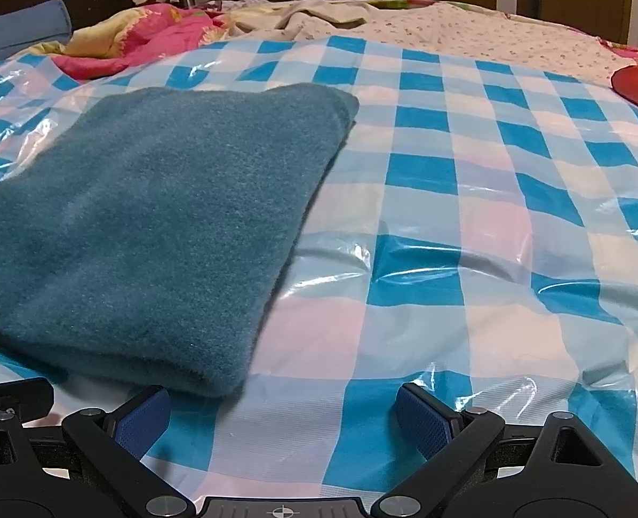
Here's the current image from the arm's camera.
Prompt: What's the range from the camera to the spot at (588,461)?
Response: 6 cm

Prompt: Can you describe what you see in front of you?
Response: A folded teal cloth lies on a shiny plastic sheet with blue, white and pale pink checks. More fabrics, including a pink and yellow one and a cream patterned one, are bunched up toward the back. The black fingers of my gripper show along the bottom edge.

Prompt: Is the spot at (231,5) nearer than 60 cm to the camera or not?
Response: no

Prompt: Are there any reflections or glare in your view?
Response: Yes, bright glints of light reflect off the wrinkles of the shiny checked covering.

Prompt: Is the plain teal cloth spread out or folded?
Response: It is folded into a flat, squarish bundle.

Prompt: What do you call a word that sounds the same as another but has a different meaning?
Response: It is called a homophone, like 'flour' and 'flower'.

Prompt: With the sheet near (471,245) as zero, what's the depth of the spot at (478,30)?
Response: 50 cm

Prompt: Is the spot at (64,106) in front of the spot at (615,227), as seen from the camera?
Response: no

